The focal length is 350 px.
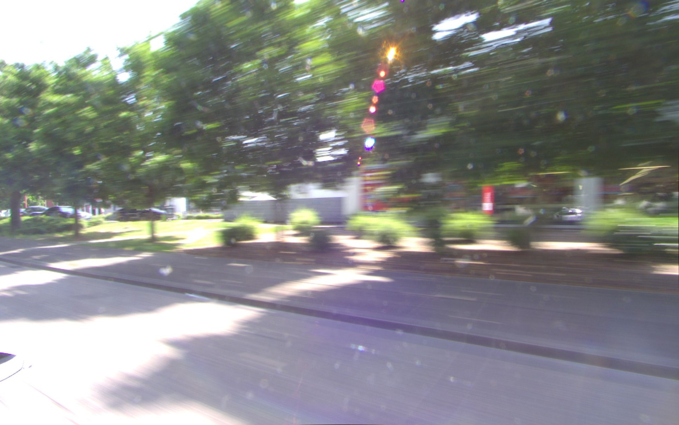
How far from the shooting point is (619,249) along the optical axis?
8076mm

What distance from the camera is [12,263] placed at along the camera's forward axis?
11.9 metres

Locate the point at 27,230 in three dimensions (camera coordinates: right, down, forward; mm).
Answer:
(-21460, 718, 23802)

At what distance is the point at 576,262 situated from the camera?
8038 mm

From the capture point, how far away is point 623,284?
20.3 ft

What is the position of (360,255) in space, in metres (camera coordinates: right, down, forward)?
(0.61, 1.03, 10.27)

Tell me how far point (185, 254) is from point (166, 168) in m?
5.11

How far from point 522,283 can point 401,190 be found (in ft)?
13.1

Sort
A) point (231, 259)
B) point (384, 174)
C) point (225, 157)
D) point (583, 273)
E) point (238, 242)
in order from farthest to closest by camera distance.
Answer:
point (238, 242), point (231, 259), point (225, 157), point (384, 174), point (583, 273)

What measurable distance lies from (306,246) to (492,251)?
5520 mm

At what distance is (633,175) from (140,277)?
11.8 meters

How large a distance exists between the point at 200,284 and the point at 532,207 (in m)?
7.55

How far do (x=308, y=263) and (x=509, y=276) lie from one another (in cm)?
496

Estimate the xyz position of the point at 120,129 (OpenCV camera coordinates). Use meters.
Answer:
(-8.66, -3.41, 13.72)

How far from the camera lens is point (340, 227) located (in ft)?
62.0

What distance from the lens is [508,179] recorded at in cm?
1043

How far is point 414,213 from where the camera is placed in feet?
34.5

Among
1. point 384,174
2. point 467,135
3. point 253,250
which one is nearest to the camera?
point 467,135

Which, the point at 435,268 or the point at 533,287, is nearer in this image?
the point at 533,287

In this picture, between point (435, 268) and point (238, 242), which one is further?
point (238, 242)

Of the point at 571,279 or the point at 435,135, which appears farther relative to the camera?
the point at 435,135

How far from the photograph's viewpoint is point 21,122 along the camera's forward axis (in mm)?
18044

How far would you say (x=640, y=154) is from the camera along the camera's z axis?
22.0ft
